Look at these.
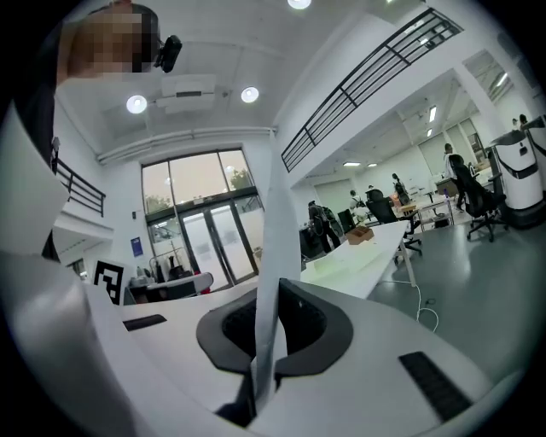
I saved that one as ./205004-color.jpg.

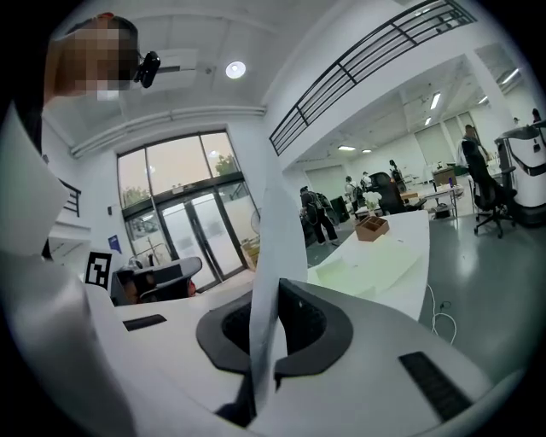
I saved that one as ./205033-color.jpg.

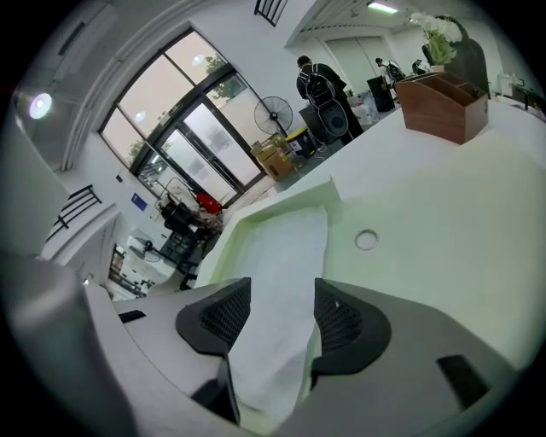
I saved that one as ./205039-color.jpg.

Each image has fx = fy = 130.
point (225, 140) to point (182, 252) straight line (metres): 3.05
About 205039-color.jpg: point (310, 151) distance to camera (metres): 2.30
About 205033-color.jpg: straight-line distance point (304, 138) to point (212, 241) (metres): 3.57
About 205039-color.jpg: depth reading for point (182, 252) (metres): 2.92
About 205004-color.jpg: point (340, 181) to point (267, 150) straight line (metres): 3.87
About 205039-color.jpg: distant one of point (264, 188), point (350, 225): point (264, 188)
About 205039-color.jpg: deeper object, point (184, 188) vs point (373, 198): point (184, 188)
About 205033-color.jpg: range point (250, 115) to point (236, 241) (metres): 4.43
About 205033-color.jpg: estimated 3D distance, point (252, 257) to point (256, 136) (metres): 3.96
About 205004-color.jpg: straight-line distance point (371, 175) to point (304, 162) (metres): 4.51
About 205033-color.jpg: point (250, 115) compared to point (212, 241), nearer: point (212, 241)
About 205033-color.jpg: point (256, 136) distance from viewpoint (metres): 4.05
